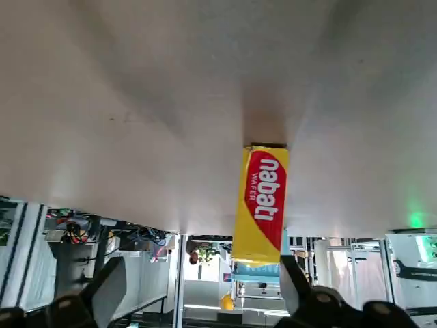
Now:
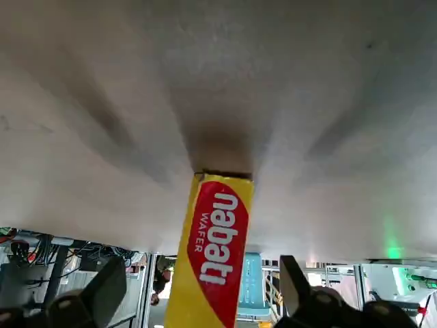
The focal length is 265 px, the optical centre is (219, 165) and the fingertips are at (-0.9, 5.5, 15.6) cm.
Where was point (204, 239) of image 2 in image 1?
[256, 191]
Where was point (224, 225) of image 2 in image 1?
[269, 181]
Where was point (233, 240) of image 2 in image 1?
[277, 190]
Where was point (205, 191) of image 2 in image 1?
[253, 158]
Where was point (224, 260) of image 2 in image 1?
[271, 204]
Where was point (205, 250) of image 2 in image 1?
[257, 198]
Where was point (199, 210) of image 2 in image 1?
[251, 171]
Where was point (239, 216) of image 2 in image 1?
[279, 174]
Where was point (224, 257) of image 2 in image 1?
[271, 202]
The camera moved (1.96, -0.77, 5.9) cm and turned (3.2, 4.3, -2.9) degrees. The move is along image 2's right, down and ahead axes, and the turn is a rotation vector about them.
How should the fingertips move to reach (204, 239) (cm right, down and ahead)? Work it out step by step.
In image 1: (256, 191)
Lens distortion: small
Without the rotation = (256, 191) rotated by (-3.2, -4.3, 2.9) degrees = (234, 207)
Disparity in y = 207 - 239 = -32 px
Pixels from centre = 207 - 165 = 42 px
Depth = (focal length * move down - pixels from centre * move ahead) / disparity = (265 * (-0.77) - 42 * 5.9) / (-32) = (-204.05 - 247.8) / (-32) = -451.85 / (-32) = 14.1 cm
Right of the camera = (x - centre x) * depth / focal length = (204 - 219) * 14.1 / 265 = -0.8 cm
Down from the camera = (y - centre y) * depth / focal length = (239 - 165) * 14.1 / 265 = 3.9 cm
Offset = (right, down, depth) - fingertips = (-0.8, 3.9, 14.1) - (-0.9, 5.5, 15.6) = (0.1, -1.6, -1.5) cm
Is that point where the fingertips would close? maybe
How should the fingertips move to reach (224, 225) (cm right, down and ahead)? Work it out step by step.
In image 1: (269, 181)
Lens distortion: small
Without the rotation = (269, 181) rotated by (-3.2, -4.3, 2.9) degrees = (248, 198)
Disparity in y = 198 - 225 = -27 px
Pixels from centre = 198 - 165 = 33 px
Depth = (focal length * move down - pixels from centre * move ahead) / disparity = (265 * (-0.77) - 33 * 5.9) / (-27) = (-204.05 - 194.7) / (-27) = -398.75 / (-27) = 14.8 cm
Right of the camera = (x - centre x) * depth / focal length = (224 - 219) * 14.8 / 265 = 0.3 cm
Down from the camera = (y - centre y) * depth / focal length = (225 - 165) * 14.8 / 265 = 3.4 cm
Offset = (right, down, depth) - fingertips = (0.3, 3.4, 14.8) - (-0.9, 5.5, 15.6) = (1.2, -2.1, -0.8) cm
Is that point where the fingertips would close? no
